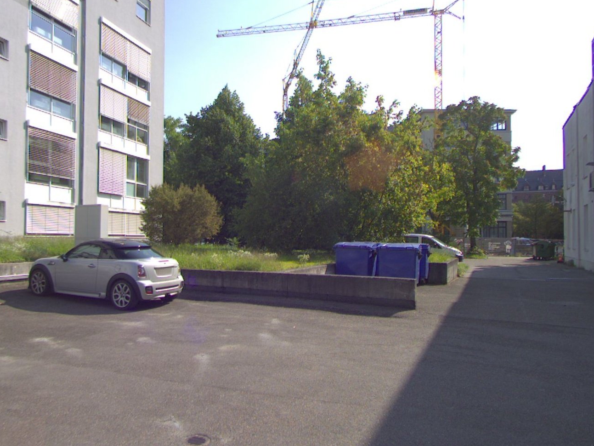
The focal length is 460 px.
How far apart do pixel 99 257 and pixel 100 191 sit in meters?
14.1

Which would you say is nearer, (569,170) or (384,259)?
(384,259)

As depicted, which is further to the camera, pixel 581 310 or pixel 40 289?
pixel 581 310

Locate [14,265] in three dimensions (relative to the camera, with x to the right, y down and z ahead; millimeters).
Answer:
(-7177, 1042, 10851)

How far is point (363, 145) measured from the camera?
17874 mm

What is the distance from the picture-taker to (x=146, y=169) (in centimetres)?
2575

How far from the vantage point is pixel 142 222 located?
2261 cm

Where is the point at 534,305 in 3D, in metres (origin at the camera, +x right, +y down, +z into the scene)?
(5.33, 1.80, 11.09)

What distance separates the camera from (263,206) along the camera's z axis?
19.3m

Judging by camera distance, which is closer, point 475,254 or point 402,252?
point 402,252

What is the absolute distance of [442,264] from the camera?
16.0m

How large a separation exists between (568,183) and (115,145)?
94.8 feet

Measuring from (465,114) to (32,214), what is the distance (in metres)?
40.1

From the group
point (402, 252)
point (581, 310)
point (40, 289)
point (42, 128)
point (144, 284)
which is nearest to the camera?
point (144, 284)

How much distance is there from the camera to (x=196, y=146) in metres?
35.8

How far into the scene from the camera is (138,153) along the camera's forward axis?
24.7m

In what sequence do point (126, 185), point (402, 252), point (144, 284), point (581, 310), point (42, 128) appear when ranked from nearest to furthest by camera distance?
point (144, 284) < point (581, 310) < point (402, 252) < point (42, 128) < point (126, 185)

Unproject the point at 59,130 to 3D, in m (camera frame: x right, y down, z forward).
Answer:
(-10.50, -3.94, 19.03)

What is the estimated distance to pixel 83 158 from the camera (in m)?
20.5

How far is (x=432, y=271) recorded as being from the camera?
16156 millimetres

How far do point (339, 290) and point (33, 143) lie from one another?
589 inches

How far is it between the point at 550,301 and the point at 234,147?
25.8m

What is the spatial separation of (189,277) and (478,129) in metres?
41.1
